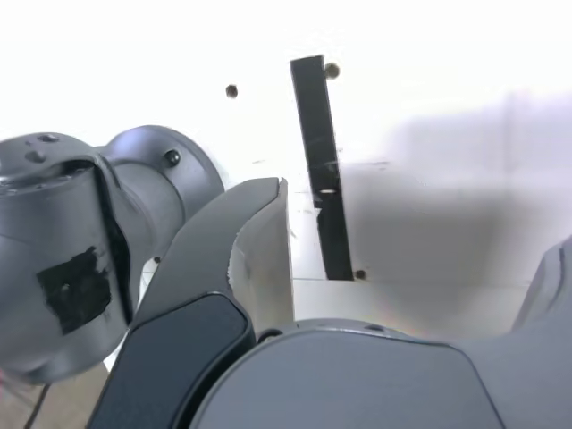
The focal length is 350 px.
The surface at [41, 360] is 14 cm above the tabletop.
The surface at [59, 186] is 11 cm above the tabletop.
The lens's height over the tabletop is 21 cm.
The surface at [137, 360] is 18 cm above the tabletop.
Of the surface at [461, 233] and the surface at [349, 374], the surface at [349, 374] is higher.
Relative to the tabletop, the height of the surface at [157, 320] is 17 cm.
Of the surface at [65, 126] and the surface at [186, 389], the surface at [65, 126] is lower.
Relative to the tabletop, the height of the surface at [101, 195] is 9 cm.
